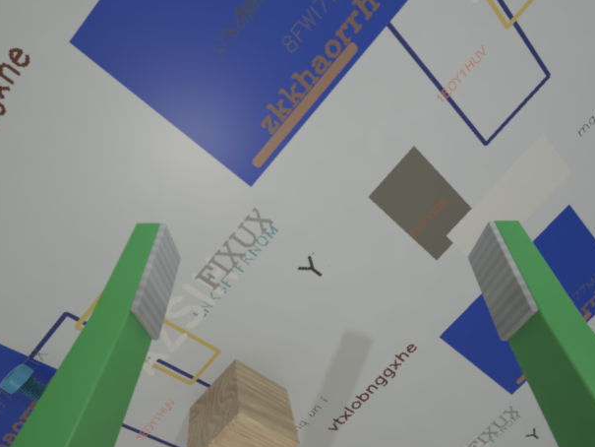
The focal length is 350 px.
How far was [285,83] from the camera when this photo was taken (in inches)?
4.72

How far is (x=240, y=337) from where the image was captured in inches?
5.87

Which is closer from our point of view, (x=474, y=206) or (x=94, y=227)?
(x=94, y=227)

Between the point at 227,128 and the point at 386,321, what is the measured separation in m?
0.110

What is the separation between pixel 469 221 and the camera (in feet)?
0.509

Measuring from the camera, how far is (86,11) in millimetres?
101

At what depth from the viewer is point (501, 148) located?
147mm

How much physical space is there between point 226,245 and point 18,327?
0.265 feet

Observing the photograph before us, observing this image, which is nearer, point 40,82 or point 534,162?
point 40,82

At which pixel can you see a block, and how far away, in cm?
(242, 416), 12.5 cm

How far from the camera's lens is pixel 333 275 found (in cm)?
14.9

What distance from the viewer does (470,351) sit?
0.181 m

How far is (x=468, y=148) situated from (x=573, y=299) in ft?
0.362

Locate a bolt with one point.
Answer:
[23, 383]

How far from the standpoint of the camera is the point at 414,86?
0.130 metres

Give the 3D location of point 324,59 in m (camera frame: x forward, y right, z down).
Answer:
(0.120, 0.009, -0.056)

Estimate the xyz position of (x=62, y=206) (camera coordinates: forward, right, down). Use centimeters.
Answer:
(11.7, -7.9, -0.6)

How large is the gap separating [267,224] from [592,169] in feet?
0.488

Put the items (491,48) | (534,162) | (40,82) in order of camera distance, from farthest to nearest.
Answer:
(534,162), (491,48), (40,82)
